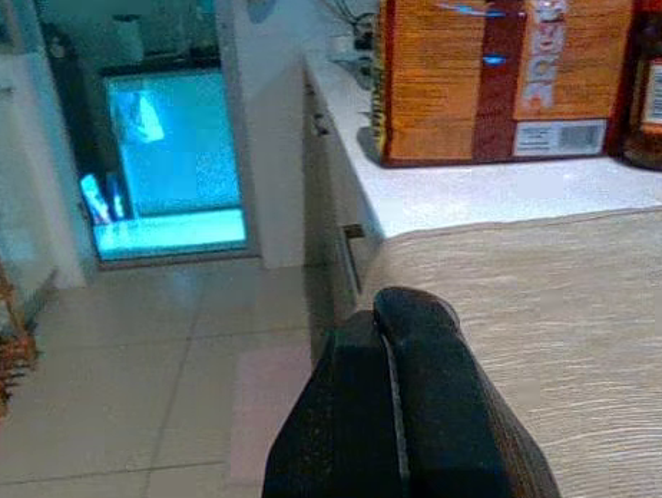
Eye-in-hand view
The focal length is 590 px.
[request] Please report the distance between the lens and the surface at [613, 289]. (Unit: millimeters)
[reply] Looks like 230 mm.
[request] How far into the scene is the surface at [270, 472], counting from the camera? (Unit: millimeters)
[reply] 66 mm.
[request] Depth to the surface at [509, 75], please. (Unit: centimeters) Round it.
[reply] Depth: 40 cm.
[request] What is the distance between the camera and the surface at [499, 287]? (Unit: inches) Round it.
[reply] I'd say 9 in.
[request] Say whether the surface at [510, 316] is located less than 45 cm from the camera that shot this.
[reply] yes
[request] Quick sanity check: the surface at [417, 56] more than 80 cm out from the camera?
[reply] no
